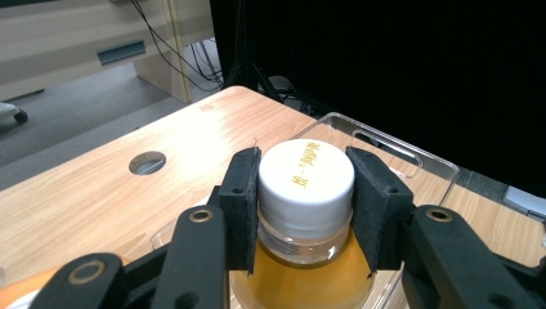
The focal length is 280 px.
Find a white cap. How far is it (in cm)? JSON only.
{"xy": [305, 177], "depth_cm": 8.8}
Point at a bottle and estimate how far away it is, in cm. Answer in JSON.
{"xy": [312, 273], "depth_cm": 9.0}
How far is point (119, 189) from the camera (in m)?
0.353
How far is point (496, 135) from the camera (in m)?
1.095
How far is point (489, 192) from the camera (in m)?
1.225
